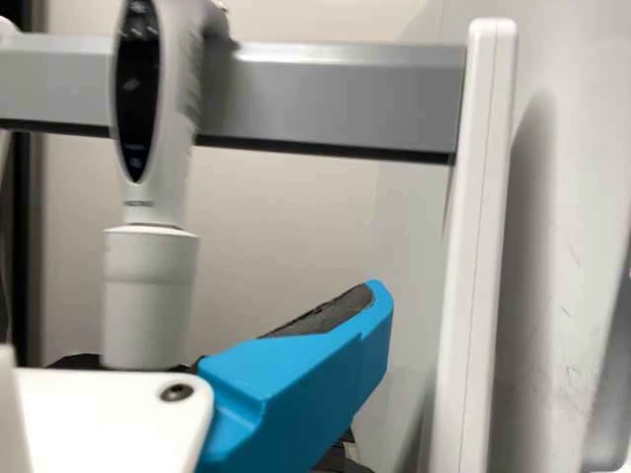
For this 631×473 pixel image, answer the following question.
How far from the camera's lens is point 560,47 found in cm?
18.4

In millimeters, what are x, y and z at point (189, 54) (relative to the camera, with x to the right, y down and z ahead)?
(-55, -81, 191)

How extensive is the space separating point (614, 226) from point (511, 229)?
0.060 metres

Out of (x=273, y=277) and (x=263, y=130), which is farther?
(x=273, y=277)

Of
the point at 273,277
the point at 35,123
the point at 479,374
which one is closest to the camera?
the point at 479,374

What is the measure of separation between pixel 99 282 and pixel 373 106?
1.053 m

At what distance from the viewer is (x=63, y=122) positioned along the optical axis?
0.723 ft

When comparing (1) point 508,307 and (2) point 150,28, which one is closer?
(2) point 150,28

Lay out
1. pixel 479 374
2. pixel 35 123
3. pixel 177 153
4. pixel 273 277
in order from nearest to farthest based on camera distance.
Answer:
pixel 479 374 < pixel 177 153 < pixel 35 123 < pixel 273 277

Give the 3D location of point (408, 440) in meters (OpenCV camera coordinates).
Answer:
(0.066, 0.145, 0.307)

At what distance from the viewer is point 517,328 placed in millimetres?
198

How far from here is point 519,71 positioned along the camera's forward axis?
21.3 centimetres

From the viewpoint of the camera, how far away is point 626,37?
5.84 inches

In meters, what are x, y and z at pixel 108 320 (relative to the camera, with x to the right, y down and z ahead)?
(-0.080, 0.032, 0.168)

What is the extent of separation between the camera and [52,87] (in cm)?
22.3

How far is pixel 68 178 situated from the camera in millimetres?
1049

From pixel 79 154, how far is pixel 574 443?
1.126 metres

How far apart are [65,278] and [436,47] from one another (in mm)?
1141

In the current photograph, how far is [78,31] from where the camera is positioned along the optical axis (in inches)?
38.79

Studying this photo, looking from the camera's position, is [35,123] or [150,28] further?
[35,123]

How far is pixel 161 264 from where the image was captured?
0.166m

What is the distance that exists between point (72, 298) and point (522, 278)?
1148 millimetres

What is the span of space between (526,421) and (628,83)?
0.137m
